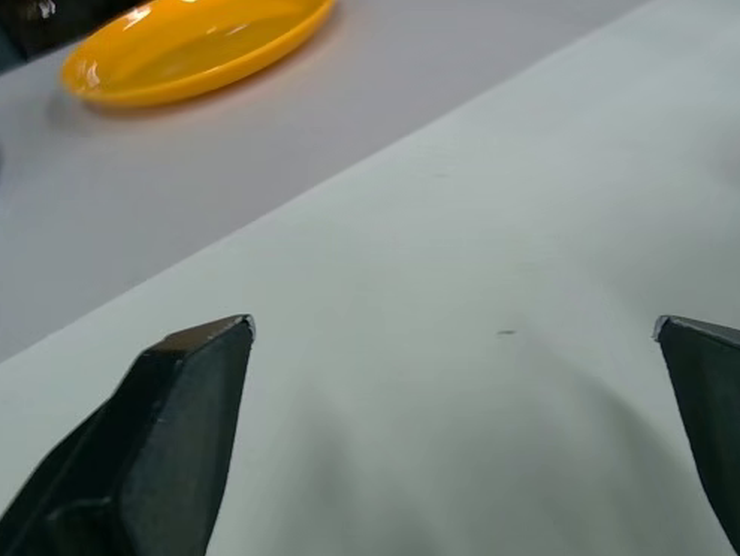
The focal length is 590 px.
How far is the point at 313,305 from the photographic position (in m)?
0.18

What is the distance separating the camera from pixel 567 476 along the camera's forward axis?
12.3 cm

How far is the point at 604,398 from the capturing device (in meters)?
0.13

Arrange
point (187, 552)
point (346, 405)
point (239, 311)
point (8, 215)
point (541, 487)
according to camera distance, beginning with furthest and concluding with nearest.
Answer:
point (8, 215) → point (239, 311) → point (346, 405) → point (541, 487) → point (187, 552)

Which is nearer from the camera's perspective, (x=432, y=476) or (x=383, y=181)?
(x=432, y=476)

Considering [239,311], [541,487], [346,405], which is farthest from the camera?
[239,311]

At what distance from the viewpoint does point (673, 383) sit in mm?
98

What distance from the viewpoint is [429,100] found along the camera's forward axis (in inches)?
9.80

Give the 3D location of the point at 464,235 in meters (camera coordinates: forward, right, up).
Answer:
(0.185, 0.030, 0.013)

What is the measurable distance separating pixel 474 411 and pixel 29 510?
102mm

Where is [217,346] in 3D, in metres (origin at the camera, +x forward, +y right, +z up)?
(0.088, -0.022, -0.010)

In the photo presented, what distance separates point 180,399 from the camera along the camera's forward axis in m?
0.07

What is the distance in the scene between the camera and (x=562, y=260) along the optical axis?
0.17 m

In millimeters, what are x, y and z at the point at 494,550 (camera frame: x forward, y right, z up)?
(117, 25, -56)

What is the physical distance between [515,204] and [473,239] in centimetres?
1.9

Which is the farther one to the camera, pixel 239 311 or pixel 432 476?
pixel 239 311

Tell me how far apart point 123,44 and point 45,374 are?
28.1cm

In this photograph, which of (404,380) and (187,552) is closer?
(187,552)

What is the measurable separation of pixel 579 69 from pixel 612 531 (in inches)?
7.04

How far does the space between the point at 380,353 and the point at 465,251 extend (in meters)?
0.04

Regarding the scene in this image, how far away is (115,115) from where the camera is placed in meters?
0.36

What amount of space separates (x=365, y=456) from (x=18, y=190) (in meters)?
0.27

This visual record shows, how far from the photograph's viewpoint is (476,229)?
18.5cm
